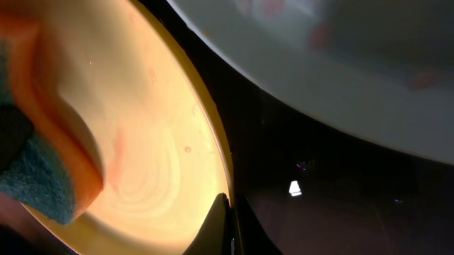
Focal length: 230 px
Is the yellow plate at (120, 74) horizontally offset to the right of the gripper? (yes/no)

No.

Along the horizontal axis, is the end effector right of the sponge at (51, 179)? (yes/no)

Yes.

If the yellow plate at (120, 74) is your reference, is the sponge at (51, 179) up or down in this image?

Down.

